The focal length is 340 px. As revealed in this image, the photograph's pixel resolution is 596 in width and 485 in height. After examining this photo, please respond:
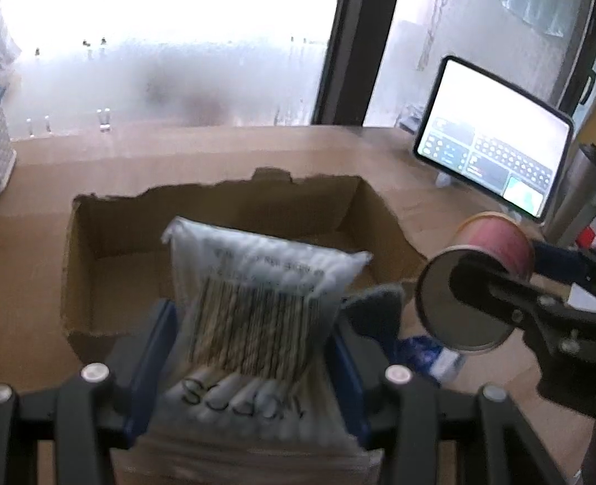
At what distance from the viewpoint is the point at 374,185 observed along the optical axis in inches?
16.80

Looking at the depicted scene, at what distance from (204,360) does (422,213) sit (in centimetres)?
37.5

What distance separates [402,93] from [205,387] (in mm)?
597

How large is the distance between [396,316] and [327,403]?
0.124m

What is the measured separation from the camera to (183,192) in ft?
0.811

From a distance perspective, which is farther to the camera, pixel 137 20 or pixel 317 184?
pixel 137 20

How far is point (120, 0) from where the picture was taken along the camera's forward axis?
1.025ft

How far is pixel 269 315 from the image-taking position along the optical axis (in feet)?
0.316

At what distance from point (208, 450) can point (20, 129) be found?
53.7 centimetres

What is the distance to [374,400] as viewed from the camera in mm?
74

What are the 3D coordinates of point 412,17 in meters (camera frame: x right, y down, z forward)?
(0.207, -0.363, 0.455)

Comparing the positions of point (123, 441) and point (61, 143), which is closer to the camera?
point (123, 441)

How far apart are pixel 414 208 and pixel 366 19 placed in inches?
11.05

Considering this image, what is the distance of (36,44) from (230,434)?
503 mm

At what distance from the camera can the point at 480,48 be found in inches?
21.53

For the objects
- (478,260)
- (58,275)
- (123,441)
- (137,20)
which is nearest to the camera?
(123,441)

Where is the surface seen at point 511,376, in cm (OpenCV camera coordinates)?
(21.6, 13.2, 27.1)

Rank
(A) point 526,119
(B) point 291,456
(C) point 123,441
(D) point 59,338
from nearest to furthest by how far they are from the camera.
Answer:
(C) point 123,441, (B) point 291,456, (D) point 59,338, (A) point 526,119

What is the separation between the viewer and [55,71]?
340mm

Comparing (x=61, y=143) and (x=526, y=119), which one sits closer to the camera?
(x=61, y=143)

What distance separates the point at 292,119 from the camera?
1.862 ft

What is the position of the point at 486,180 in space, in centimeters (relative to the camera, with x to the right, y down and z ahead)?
(28.1, -8.5, 44.3)

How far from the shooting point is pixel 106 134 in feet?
1.273
